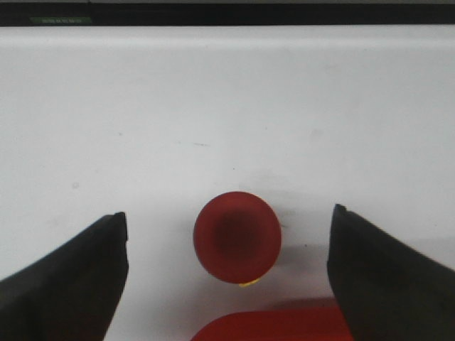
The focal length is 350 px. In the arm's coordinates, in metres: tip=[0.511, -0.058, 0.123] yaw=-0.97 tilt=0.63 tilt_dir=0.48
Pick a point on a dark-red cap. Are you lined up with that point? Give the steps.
Dark-red cap: pixel (237, 236)
Spot straight below the gripper: (219, 255)
Gap right in the image ≈ 0.008 m
Gap up in the image ≈ 0.008 m
Image right, in the arm's axes = (cos(yaw), sin(yaw)) = (cos(-0.97), sin(-0.97)) = (0.565, -0.825)
Image up, in the arm's axes = (-sin(yaw), cos(yaw)) = (0.825, 0.565)
Move = gap right · image right + gap up · image up = 0.008 · (0.565, -0.825) + 0.008 · (0.825, 0.565) = (0.011, -0.002) m
Goal = tip + move = (0.511, -0.058) + (0.011, -0.002) = (0.522, -0.060) m
Distance to move = √(0.011² + (-0.002)²) = 0.011 m
Lined up (within 0.02 m)? 0.011 < 0.02, so yes
